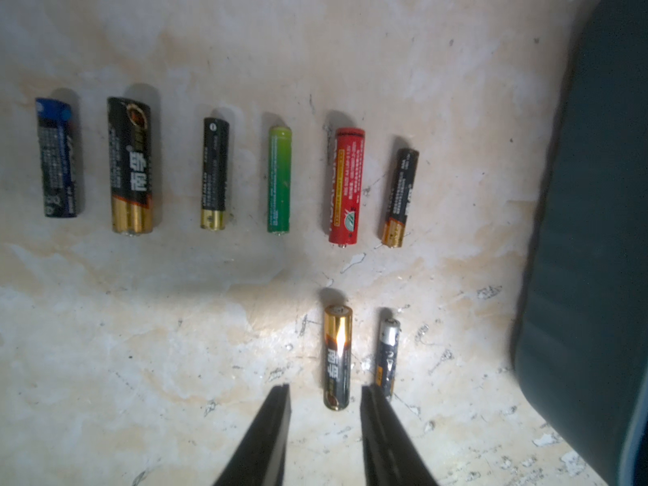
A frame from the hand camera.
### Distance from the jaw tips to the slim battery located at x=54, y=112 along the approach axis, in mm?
About 50 mm.

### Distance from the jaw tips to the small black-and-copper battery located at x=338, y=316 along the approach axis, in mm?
About 39 mm.

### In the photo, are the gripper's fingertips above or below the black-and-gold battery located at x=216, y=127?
Below.

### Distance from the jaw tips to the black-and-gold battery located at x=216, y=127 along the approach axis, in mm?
About 56 mm.

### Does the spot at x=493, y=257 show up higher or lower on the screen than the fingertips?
Higher.

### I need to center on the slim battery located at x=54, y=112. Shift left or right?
Left.

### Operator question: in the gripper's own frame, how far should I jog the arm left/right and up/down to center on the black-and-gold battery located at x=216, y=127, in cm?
5 cm to the left / 8 cm up.

